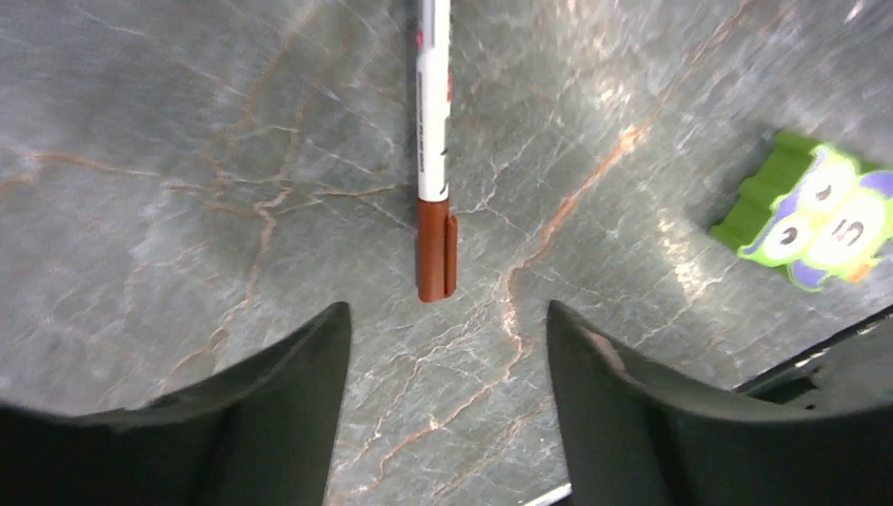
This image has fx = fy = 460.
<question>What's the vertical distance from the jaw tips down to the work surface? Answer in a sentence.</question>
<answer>To bring its tips level with the work surface, the hand must descend 0.031 meters.</answer>
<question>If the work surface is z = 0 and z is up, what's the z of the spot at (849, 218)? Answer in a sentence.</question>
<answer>The spot at (849, 218) is 0.018 meters above the work surface.</answer>
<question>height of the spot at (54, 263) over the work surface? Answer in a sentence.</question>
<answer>Relative to the work surface, the height of the spot at (54, 263) is 0.000 meters.</answer>
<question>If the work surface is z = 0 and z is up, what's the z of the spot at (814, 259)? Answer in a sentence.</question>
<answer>Measured up from the work surface, the spot at (814, 259) is at 0.018 meters.</answer>
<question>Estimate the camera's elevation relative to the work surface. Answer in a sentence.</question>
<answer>The camera is 0.151 meters above the work surface.</answer>
